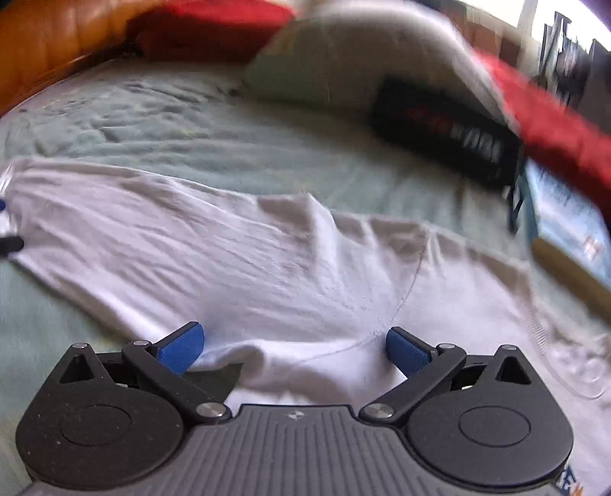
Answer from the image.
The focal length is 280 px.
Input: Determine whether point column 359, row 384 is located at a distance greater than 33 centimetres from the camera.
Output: No.
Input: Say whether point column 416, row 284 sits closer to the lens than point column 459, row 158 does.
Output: Yes.
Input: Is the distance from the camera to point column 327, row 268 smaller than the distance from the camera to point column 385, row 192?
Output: Yes.
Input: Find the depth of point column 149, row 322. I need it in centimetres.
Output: Approximately 15.4 centimetres.
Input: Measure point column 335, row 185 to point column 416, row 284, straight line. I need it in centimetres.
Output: That's roughly 13.9 centimetres.
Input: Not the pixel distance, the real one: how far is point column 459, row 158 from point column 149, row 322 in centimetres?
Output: Approximately 37.9 centimetres.
